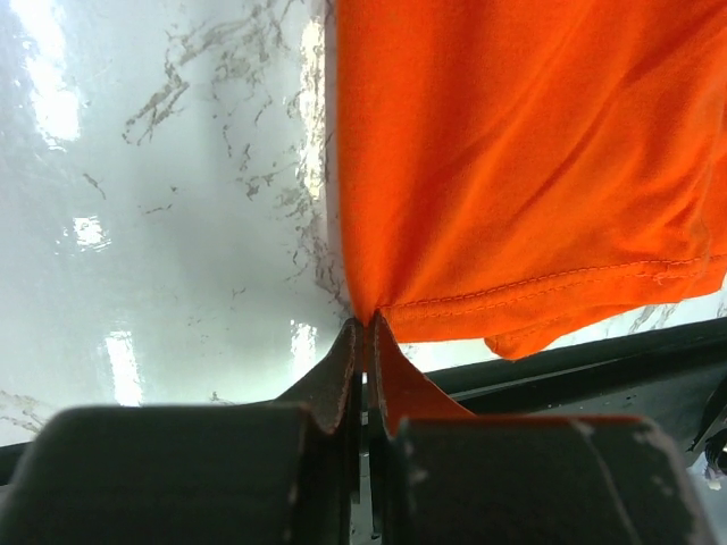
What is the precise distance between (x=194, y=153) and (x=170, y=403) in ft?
0.268

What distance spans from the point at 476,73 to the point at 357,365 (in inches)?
3.11

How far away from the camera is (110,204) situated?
0.343 ft

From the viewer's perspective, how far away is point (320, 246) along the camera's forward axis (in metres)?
0.131

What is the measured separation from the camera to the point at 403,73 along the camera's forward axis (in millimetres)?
108

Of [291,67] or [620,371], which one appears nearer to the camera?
[291,67]

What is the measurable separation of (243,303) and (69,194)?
52mm

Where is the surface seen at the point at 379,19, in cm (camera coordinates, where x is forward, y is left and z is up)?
(10.1, -0.2, 5.8)

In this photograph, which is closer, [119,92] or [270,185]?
[119,92]

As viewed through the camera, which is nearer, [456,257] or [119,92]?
[119,92]

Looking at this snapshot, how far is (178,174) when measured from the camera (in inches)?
4.19

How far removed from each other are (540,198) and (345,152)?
0.216 feet

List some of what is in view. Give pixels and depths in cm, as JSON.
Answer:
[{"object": "shirt", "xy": [523, 159], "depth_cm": 13.4}]

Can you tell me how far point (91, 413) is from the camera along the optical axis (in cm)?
3.4

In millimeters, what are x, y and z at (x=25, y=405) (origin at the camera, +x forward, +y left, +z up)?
(124, 97, -37)

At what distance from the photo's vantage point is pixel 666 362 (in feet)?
0.845

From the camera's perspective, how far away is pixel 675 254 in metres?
0.173

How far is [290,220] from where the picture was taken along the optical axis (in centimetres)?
12.3
